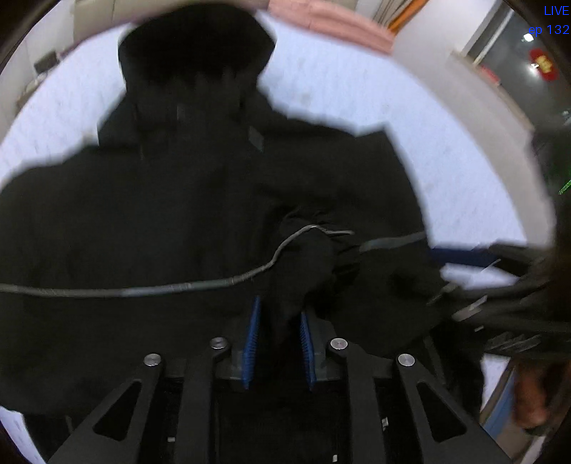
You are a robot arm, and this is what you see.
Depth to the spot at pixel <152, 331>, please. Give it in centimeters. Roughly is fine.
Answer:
Estimated at 12 centimetres.
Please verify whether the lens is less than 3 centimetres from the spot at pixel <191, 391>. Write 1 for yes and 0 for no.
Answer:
0
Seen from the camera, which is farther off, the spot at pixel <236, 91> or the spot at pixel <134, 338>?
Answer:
The more distant is the spot at pixel <236, 91>.
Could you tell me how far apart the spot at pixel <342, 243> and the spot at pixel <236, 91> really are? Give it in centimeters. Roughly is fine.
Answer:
Straight line: 24 centimetres.
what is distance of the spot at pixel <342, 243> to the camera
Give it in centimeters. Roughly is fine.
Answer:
Roughly 19 centimetres.
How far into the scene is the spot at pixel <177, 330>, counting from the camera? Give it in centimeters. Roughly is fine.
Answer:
I'd estimate 13 centimetres.
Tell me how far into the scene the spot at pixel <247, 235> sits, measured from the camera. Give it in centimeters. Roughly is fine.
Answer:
I'd estimate 17 centimetres.
